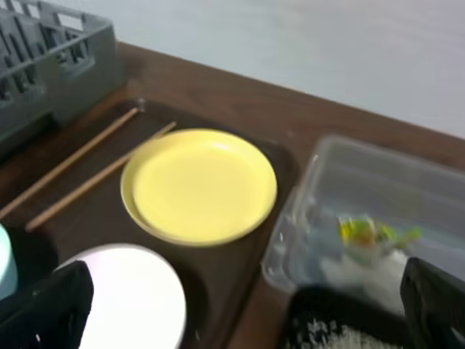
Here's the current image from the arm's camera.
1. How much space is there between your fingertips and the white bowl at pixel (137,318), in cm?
22.3 cm.
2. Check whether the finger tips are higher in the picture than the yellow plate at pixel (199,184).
No.
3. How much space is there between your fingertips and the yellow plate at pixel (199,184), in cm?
30.7 cm.
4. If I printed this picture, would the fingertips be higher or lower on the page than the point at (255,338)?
Higher.
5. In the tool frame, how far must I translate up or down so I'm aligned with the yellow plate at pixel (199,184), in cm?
10.7 cm down.
